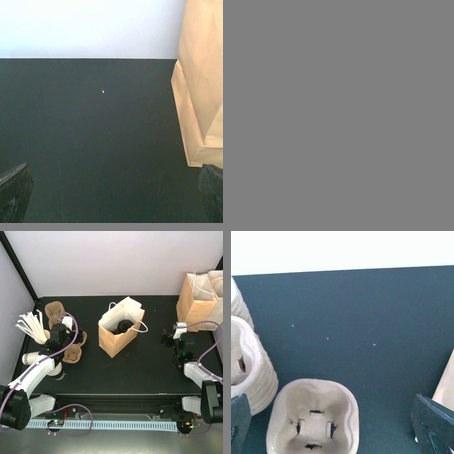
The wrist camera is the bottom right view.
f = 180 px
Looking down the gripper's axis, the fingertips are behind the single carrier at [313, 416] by 0.114 m.
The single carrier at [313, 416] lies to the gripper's left.
